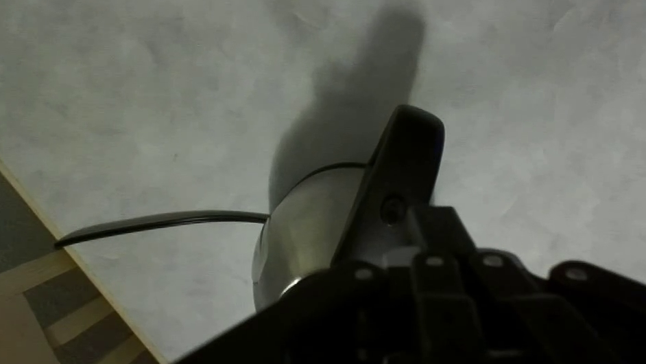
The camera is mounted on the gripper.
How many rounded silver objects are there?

There is one rounded silver object.

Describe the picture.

A black gripper reaches over a rounded silver object with a black handle, which casts a shadow on a mottled grey surface.

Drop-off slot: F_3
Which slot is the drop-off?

The drop-off slot is F_3.

Please determine whether the kettle at x=307, y=229 is closer to the camera than pixel x=45, y=78. True or false?

true

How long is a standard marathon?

About 42.2 kilometres.

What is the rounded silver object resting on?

It is resting on a pale grey surface.

